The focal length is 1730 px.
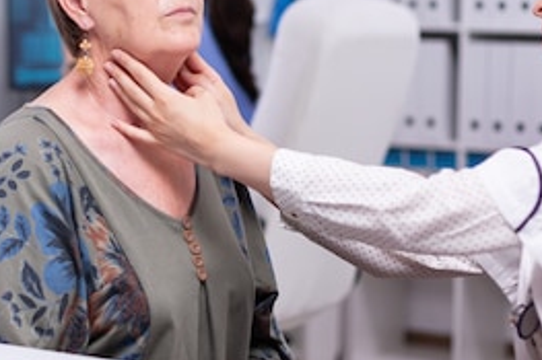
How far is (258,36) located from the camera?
19.5ft

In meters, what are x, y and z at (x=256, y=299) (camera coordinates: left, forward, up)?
(0.02, 2.43, -0.17)

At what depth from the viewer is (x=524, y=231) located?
214 centimetres

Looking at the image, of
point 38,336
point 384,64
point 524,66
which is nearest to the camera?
point 38,336

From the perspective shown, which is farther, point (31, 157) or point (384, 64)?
point (384, 64)

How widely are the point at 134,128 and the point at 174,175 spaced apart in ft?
0.38

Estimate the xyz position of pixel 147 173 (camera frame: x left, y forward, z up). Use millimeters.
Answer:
(164, 2292, 8)

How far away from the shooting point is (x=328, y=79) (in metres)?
3.81

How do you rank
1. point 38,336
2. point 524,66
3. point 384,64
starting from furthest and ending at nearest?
point 524,66 → point 384,64 → point 38,336

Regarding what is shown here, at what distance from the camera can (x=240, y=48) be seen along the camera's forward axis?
4.62 m

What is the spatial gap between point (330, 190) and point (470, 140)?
132 inches

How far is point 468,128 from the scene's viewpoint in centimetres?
550

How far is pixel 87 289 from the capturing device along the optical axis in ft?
7.03

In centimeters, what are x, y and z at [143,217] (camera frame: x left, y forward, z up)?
(16, 223, -5)

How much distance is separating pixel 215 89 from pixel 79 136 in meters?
0.24

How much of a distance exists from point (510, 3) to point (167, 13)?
3250mm

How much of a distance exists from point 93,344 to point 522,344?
1.92ft

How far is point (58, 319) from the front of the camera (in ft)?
6.79

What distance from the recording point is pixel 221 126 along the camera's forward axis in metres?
2.20

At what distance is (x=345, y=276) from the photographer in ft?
13.8

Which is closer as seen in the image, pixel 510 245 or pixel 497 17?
pixel 510 245

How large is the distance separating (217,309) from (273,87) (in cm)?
161

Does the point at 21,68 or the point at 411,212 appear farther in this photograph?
the point at 21,68
